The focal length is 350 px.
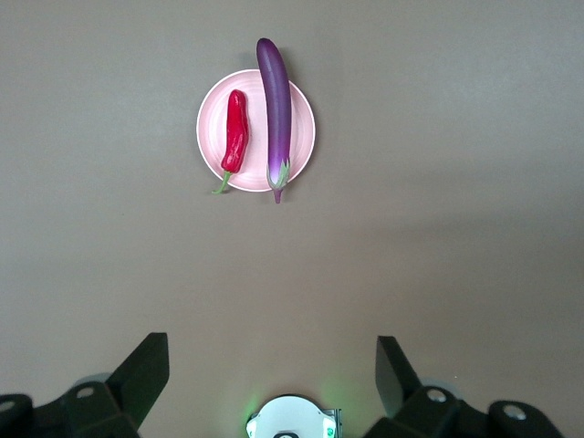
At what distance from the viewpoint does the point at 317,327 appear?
27.46 inches

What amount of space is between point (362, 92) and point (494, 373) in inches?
24.00

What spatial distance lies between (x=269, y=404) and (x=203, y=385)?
0.478 ft

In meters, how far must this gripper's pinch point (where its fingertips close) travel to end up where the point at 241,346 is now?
0.588

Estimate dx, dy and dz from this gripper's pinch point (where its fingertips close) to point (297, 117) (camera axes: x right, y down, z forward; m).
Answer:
(0.015, -0.240, 0.432)

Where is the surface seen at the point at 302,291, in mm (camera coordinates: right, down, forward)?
(15, 132, 680)

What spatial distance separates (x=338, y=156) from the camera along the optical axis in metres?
0.617

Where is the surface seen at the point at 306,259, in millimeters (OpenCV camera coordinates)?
(21, 69, 664)

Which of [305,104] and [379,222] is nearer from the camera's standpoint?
[305,104]

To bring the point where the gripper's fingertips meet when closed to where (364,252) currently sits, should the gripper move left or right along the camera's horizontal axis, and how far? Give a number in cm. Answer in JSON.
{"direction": "right", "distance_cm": 14.0}

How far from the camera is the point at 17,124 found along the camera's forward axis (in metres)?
0.621

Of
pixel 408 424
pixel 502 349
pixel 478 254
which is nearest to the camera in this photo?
pixel 408 424

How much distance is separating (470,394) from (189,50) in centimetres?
84.7

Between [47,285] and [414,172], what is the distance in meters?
0.735

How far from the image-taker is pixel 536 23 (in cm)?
55.6

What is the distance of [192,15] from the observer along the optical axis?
57.1 cm

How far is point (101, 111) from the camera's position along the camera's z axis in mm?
612

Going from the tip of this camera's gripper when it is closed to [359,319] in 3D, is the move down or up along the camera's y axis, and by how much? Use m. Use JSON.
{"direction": "down", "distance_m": 0.127}

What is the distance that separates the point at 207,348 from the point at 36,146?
0.494 m

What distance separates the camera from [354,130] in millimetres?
606

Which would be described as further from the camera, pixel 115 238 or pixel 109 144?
pixel 115 238

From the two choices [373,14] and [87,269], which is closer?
[373,14]

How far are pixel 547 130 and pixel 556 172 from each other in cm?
7.7

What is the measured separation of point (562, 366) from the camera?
0.700m

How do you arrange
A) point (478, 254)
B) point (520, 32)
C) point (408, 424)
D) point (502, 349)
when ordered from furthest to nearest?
point (502, 349) → point (478, 254) → point (520, 32) → point (408, 424)

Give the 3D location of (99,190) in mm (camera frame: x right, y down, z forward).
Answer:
(-358, -60, 646)

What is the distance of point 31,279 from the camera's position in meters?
0.694
